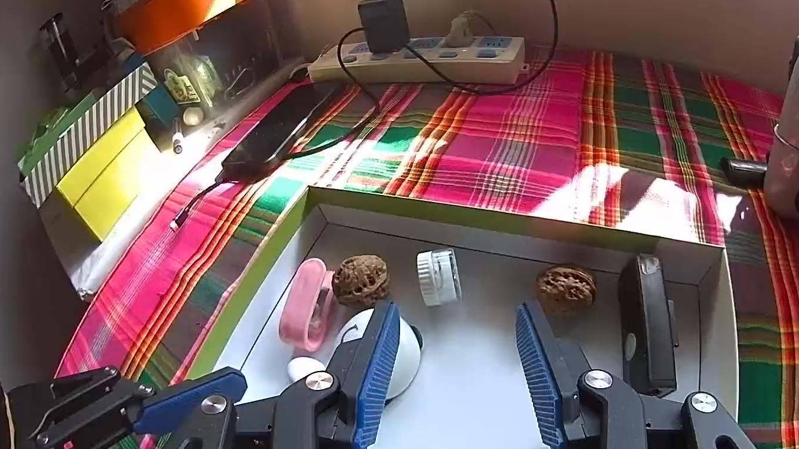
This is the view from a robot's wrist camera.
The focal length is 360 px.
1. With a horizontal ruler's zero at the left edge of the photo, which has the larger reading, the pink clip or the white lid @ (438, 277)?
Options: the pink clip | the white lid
the white lid
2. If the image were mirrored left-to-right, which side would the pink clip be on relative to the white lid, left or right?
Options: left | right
right
